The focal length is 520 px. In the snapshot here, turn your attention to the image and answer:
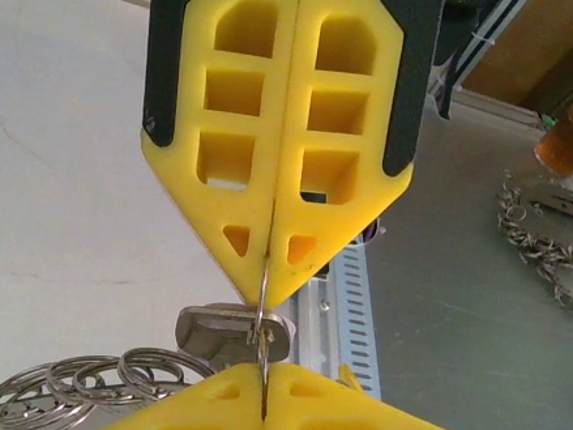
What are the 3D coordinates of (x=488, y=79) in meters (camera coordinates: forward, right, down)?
(1.084, 0.421, -0.284)

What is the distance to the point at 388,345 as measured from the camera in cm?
52.0

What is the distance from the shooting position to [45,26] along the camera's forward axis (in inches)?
23.91

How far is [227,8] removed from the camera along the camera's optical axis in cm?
8.8

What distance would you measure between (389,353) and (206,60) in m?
0.47

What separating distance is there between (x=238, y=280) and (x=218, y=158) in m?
0.02

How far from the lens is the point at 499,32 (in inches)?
29.04

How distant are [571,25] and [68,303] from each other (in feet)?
3.32

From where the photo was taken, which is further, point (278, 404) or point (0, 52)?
point (0, 52)

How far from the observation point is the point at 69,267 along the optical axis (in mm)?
442

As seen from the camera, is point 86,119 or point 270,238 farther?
point 86,119

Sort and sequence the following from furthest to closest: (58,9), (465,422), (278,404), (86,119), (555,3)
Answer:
(555,3), (58,9), (86,119), (465,422), (278,404)

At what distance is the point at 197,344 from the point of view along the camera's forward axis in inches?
4.55

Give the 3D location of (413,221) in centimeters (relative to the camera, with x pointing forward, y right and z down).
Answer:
(64.1, 15.5, 0.8)

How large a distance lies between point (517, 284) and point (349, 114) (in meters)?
0.62

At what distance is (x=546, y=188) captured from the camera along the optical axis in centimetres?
73.3

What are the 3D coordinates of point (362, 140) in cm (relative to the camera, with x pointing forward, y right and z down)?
(9.4, 1.4, -1.4)

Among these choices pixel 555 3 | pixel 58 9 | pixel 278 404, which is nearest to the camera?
pixel 278 404

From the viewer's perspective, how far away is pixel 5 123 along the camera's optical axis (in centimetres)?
50.5

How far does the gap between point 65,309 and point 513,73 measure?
39.15 inches

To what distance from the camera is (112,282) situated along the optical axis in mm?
449

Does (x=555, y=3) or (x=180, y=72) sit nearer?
(x=180, y=72)
